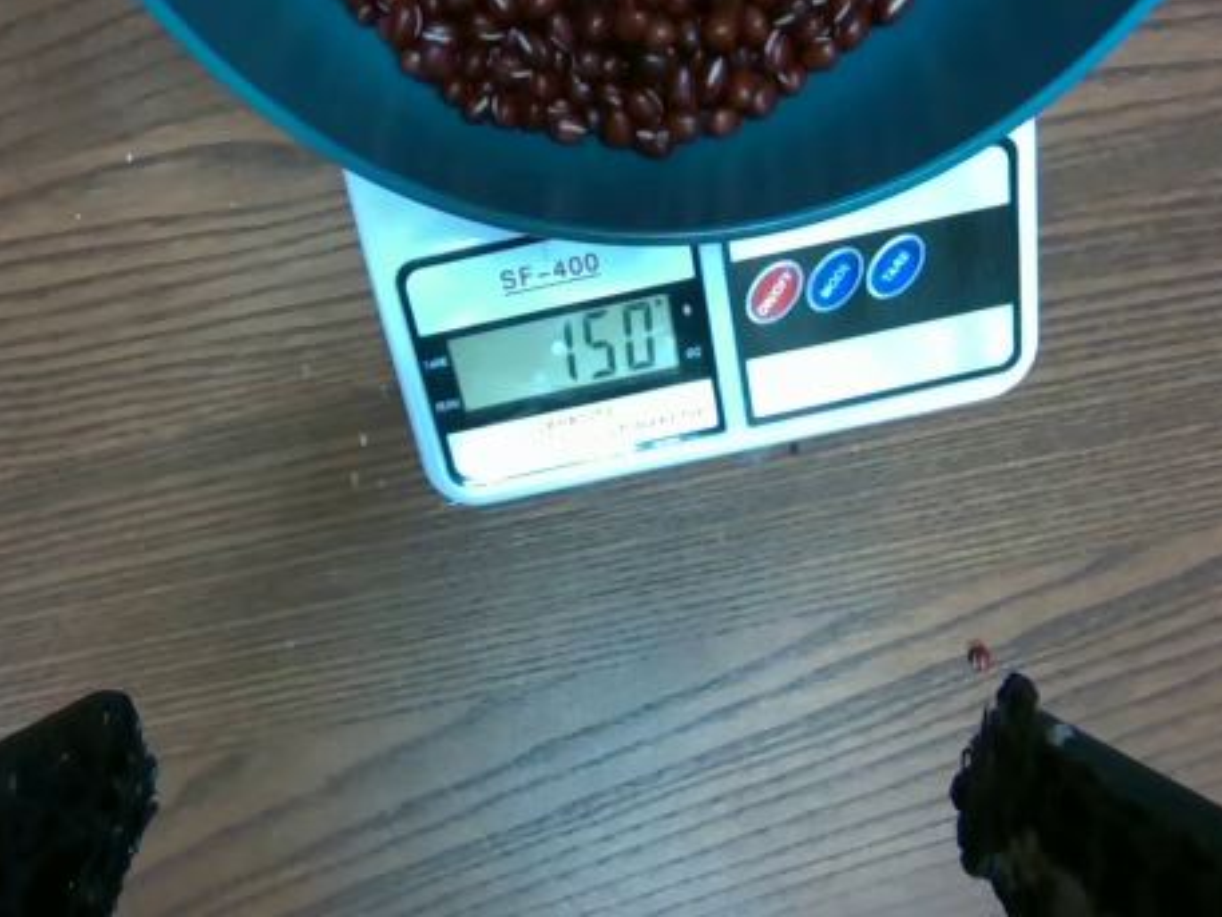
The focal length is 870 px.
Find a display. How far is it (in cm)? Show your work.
Pixel: (605, 343)
Edge pixels: (456, 374), (671, 330)
Size in the image = √((671 − 456)² + (374 − 330)²) = 219 px
True size ≈ 5.2 cm
Depth = focal length × true size / size in the image = 870 × 5.2 / 219 = 20.7 cm
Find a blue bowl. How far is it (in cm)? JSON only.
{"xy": [1014, 22], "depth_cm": 13.3}
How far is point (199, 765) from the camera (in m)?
0.246
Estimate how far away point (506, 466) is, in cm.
21.4
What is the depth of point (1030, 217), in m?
0.200
